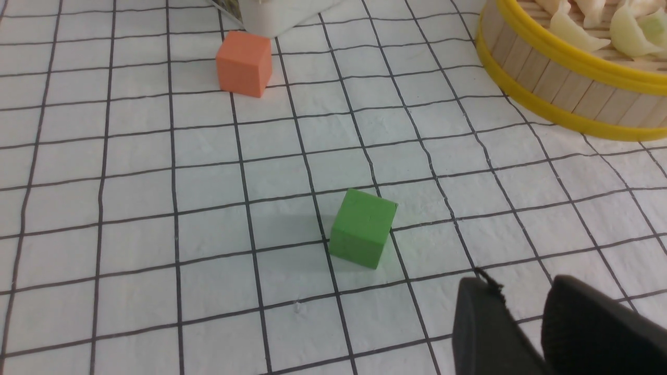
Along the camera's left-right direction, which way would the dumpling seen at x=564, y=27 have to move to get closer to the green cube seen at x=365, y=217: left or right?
left
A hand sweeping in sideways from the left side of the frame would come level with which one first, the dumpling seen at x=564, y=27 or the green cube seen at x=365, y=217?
the green cube
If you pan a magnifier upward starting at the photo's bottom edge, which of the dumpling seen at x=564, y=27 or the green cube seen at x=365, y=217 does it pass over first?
the green cube
